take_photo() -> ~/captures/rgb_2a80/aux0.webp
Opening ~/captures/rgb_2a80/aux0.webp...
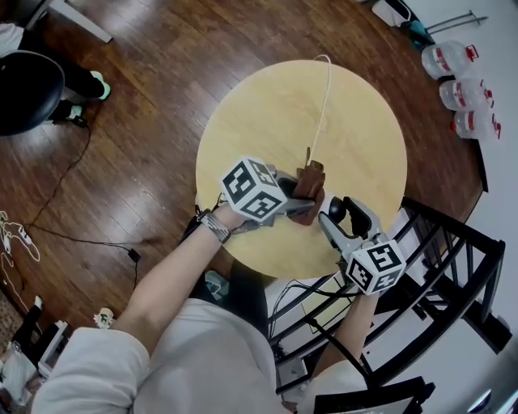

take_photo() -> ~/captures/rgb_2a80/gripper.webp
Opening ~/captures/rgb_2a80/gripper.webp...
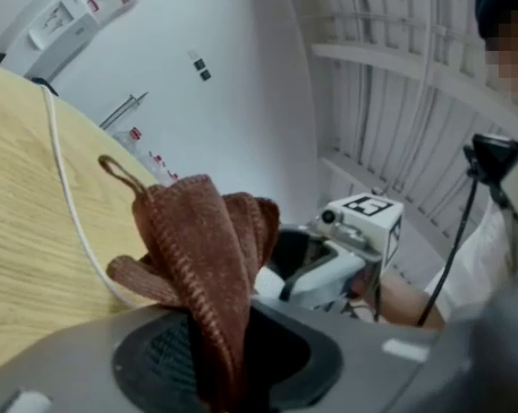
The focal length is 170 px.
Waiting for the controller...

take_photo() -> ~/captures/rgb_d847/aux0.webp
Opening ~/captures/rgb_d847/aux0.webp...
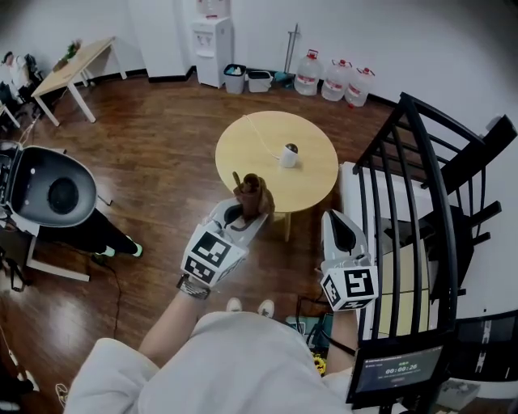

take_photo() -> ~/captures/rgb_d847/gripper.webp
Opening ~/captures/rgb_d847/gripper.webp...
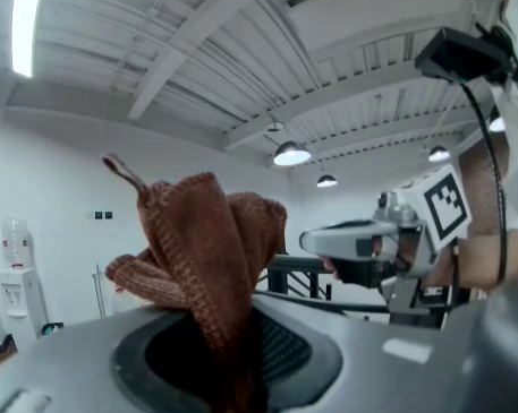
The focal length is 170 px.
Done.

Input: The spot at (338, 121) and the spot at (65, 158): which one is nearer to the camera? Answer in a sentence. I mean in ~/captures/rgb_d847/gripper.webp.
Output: The spot at (65, 158) is in front.
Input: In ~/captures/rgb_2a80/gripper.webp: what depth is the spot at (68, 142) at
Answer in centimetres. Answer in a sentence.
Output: The spot at (68, 142) sits about 11cm away.
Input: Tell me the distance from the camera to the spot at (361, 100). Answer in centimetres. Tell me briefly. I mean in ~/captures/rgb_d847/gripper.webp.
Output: Roughly 259cm.
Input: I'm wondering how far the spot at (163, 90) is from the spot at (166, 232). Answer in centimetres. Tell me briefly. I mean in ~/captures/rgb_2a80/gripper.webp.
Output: 171cm or so.
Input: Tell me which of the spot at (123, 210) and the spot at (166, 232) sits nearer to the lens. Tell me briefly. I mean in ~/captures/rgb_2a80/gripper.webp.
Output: Going with the spot at (166, 232).
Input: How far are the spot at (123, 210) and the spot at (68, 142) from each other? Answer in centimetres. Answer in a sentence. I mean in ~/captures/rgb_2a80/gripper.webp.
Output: They're about 11cm apart.
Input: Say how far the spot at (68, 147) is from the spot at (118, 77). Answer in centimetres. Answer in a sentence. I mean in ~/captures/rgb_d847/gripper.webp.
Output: That's roughly 99cm.
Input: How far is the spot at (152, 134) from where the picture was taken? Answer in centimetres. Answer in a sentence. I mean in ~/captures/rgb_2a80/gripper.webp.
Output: It's about 136cm away.
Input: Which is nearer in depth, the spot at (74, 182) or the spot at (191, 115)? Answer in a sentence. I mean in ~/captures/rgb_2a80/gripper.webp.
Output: The spot at (74, 182) is closer to the camera.
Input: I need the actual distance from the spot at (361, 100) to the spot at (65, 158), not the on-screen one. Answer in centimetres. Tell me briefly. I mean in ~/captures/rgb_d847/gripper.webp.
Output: Close to 429cm.
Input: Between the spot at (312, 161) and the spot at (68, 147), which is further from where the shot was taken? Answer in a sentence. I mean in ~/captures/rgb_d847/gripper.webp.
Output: The spot at (312, 161) sits farther back.
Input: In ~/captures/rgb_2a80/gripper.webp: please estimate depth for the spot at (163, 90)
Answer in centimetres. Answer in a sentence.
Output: I'd estimate 120cm.
